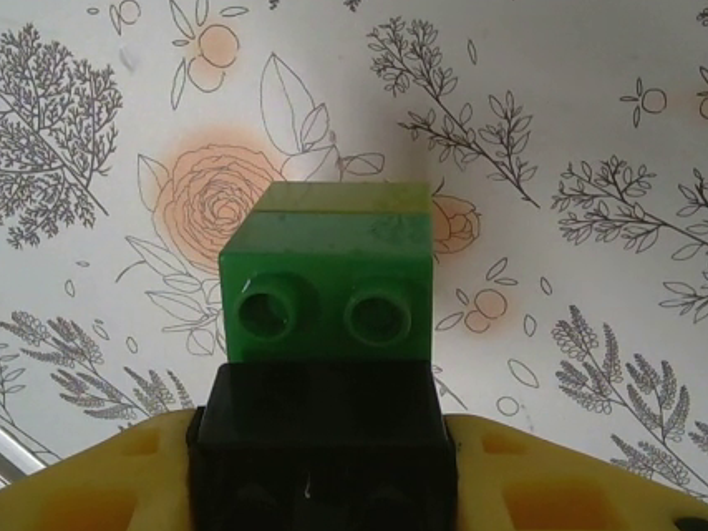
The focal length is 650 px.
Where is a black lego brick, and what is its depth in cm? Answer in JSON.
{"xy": [325, 483], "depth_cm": 7.6}
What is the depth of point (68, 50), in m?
0.169
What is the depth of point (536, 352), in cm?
17.5
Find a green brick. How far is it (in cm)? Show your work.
Pixel: (325, 291)
Edge pixels: (223, 286), (430, 286)
Size in the image = 430 - 223 = 207 px
Actual size ≈ 3.1 cm
Depth = focal length * actual size / size in the image = 650 * 3.1 / 207 = 9.7 cm
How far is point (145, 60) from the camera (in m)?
0.167
